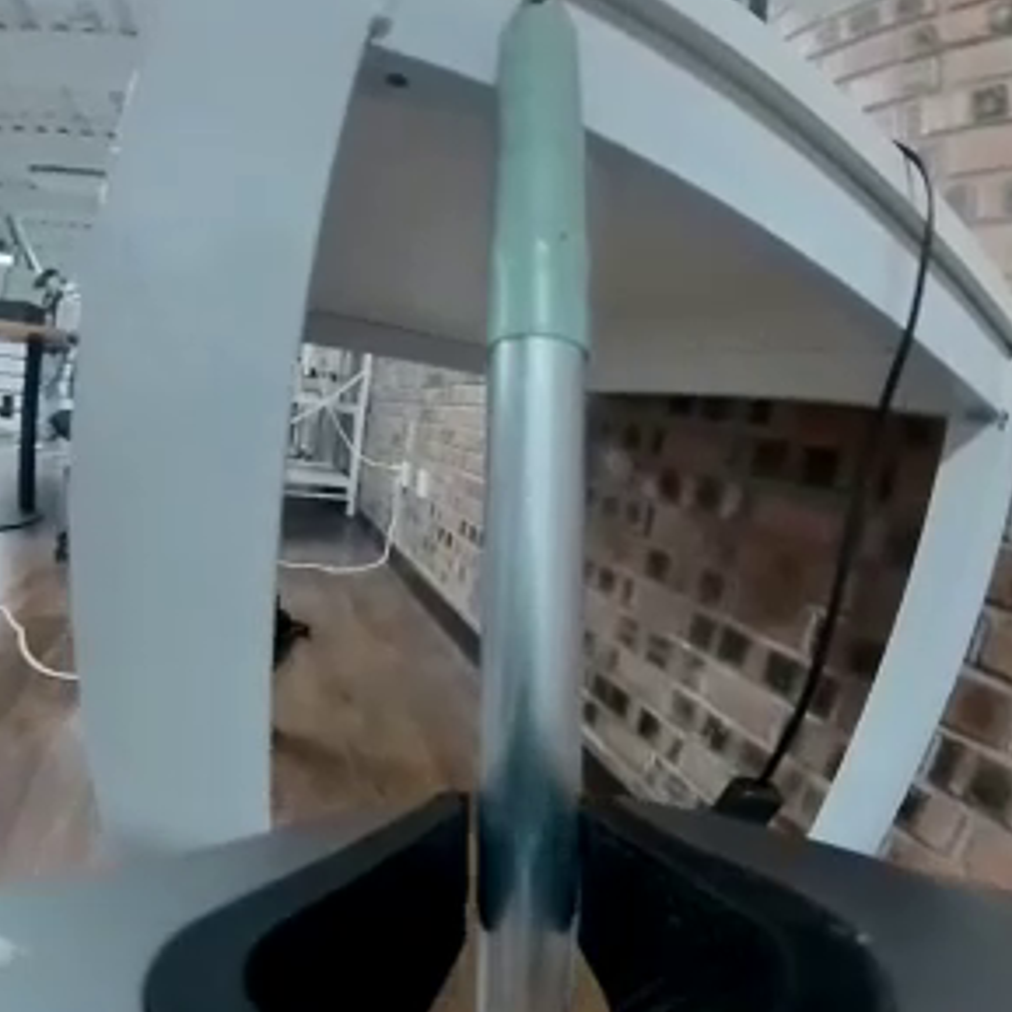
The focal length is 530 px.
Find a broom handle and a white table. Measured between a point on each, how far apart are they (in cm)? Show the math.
Broom handle: pixel (523, 467), depth: about 9.4 cm
White table: pixel (225, 362), depth: about 10.6 cm
Offset in the image plane: about 7.1 cm
Depth offset = 10.6 - 9.4 = 1.2 cm
Distance = sqrt(offset in the image plane^2 + depth offset^2) = sqrt(7.1^2 + 1.2^2) = 7.2 cm
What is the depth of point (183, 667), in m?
0.119
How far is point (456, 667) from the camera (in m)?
1.303
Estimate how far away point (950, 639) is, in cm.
35.3
